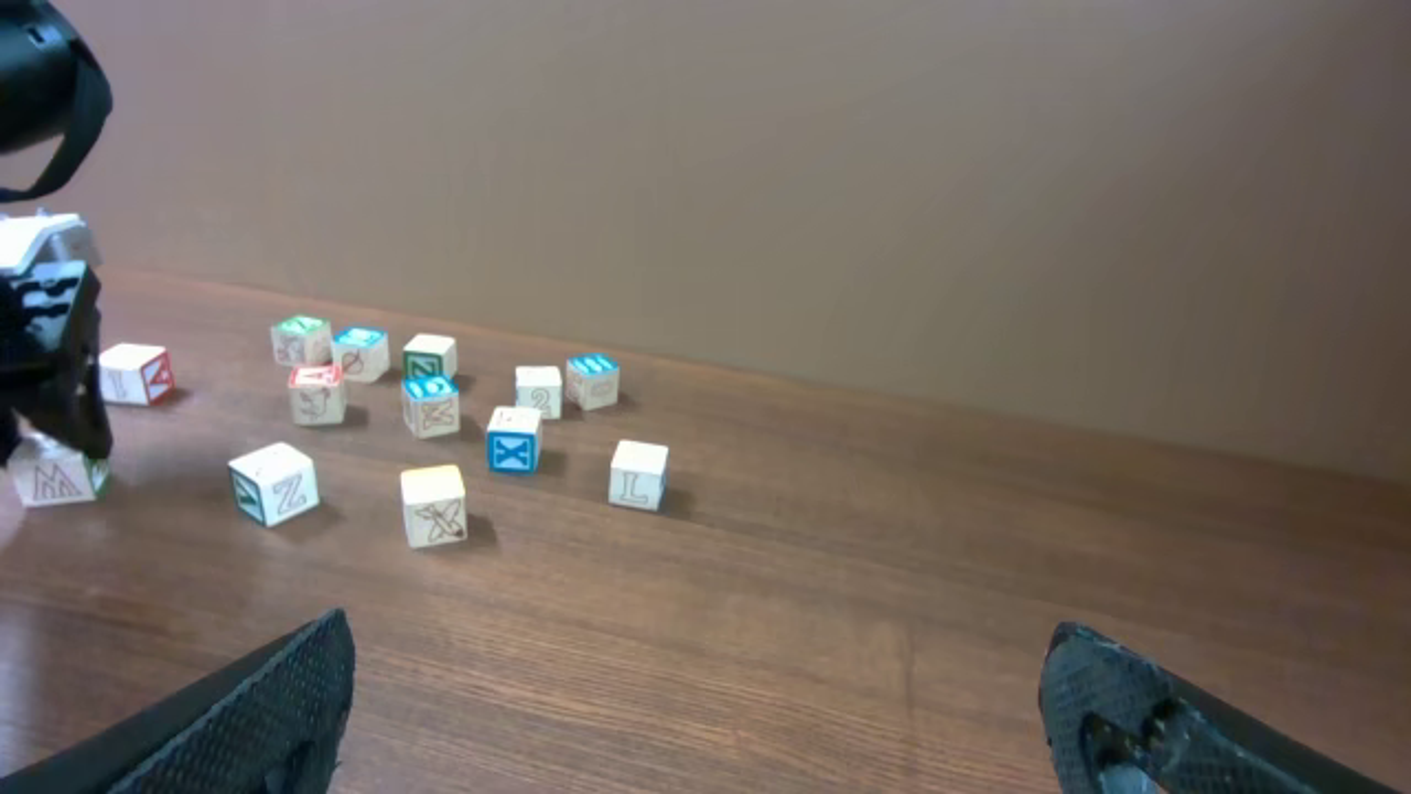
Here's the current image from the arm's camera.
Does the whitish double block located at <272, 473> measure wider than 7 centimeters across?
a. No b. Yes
a
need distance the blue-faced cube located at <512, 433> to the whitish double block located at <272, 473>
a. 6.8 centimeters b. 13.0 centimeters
b
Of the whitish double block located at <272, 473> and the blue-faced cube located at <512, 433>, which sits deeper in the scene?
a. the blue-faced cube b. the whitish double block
a
